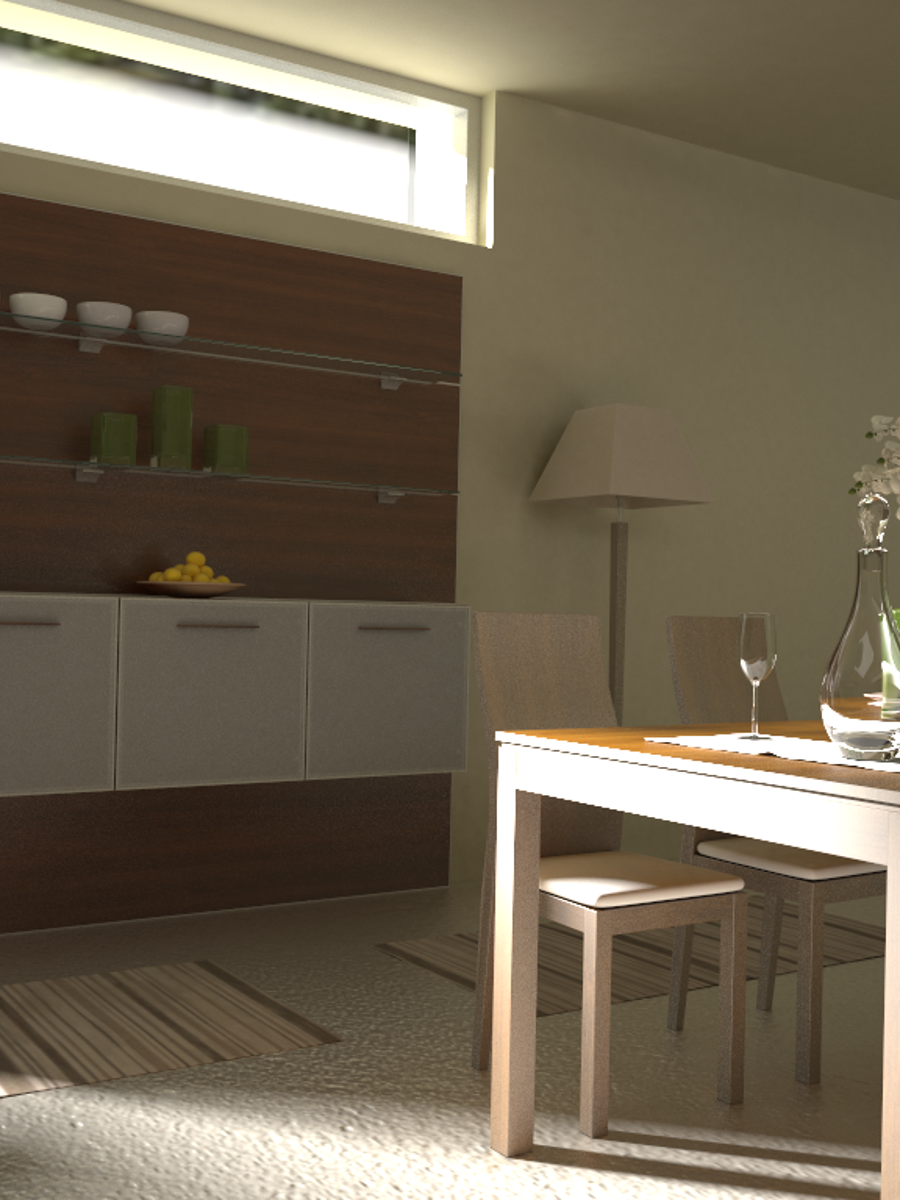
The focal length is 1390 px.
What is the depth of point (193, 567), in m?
4.27
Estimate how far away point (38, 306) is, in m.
4.09
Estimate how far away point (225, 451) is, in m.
4.41
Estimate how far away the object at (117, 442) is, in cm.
424.5
